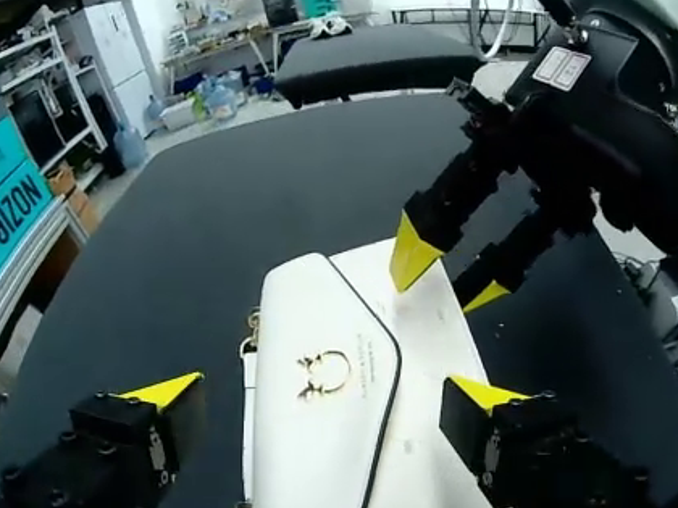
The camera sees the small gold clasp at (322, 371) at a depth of 19 centimeters.
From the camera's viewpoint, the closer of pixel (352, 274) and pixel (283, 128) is pixel (352, 274).
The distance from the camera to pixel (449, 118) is 55 centimeters.
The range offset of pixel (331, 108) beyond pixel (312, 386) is 50 centimeters.
